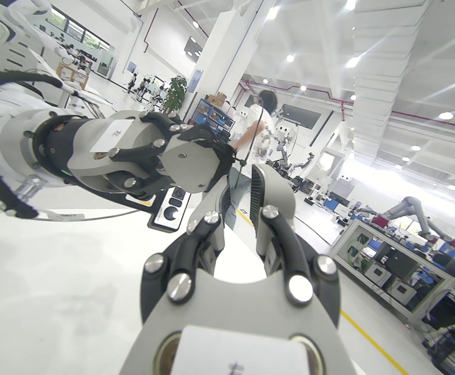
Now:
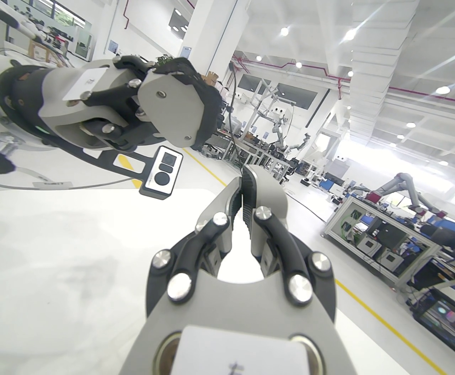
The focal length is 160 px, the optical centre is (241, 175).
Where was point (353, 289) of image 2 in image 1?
[362, 323]
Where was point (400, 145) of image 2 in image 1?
[406, 167]
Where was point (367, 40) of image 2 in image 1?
[369, 68]
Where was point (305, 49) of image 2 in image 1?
[309, 74]
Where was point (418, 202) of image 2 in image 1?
[428, 228]
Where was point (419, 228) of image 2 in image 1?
[431, 257]
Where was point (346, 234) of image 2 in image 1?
[352, 260]
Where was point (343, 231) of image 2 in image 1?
[349, 256]
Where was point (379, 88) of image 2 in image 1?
[382, 112]
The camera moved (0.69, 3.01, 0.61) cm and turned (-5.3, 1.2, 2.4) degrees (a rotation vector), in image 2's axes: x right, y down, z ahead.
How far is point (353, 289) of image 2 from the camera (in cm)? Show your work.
Same point in image 1: (362, 323)
Lens distortion: small
With the camera's turn undone = (362, 323) rotated by (5.3, -1.2, -2.4) degrees = (353, 291)
Disparity in y = 291 - 289 = 2 px, too small to triangulate
Estimated depth: about 187.0 cm
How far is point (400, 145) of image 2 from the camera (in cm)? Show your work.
Same point in image 1: (406, 167)
Lens distortion: small
With the camera's turn undone = (406, 167) rotated by (5.3, -1.2, -2.4) degrees = (400, 146)
Disparity in y = 146 - 145 = 1 px, too small to triangulate
Estimated depth: about 525.0 cm
